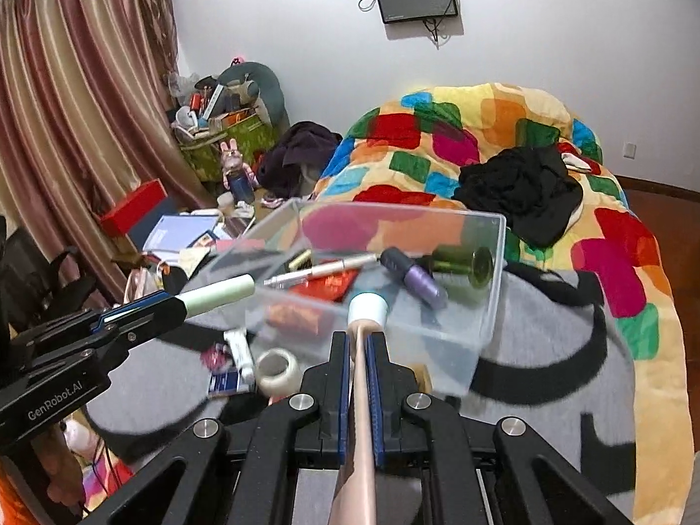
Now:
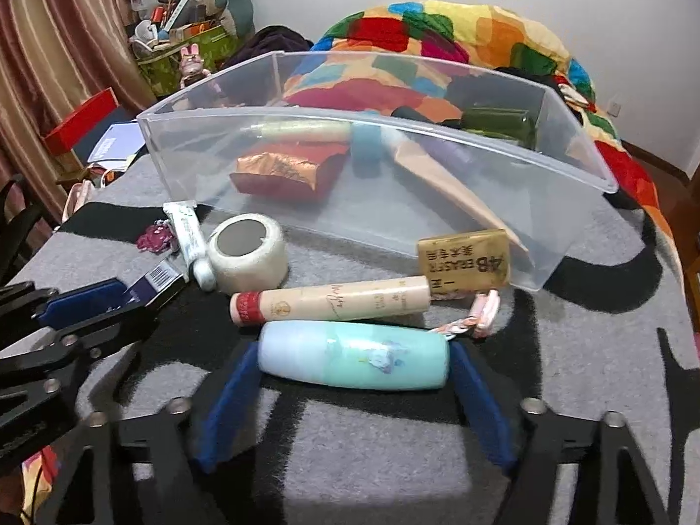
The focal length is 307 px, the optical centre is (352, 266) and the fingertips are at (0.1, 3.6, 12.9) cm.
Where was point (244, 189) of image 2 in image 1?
[274, 326]
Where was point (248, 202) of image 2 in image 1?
[278, 333]
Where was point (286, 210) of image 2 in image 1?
[301, 341]
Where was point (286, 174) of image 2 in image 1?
[300, 322]
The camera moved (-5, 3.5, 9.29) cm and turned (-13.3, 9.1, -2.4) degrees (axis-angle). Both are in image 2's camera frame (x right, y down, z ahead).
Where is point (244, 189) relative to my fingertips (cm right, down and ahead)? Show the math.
In image 1: (274, 326)
Lens distortion: too large to triangulate
Depth ≈ 16.4 cm
Right of the camera ≈ -6.2 cm
Down from the camera ≈ -4.4 cm
Offset = (right, down, depth) − fingertips = (-6.2, -4.4, 16.4) − (0.1, 3.6, 12.9) = (-6.3, -8.0, 3.5) cm
Would the fingertips close on that exact spot? no
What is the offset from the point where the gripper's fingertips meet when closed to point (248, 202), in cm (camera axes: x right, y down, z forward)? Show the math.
In image 1: (278, 333)
Lens distortion: too large to triangulate
Depth ≈ 17.2 cm
Right of the camera ≈ -6.2 cm
Down from the camera ≈ -3.8 cm
Offset = (right, down, depth) − fingertips = (-6.2, -3.8, 17.2) − (0.1, 3.6, 12.9) = (-6.3, -7.4, 4.3) cm
Would the fingertips close on that exact spot? no
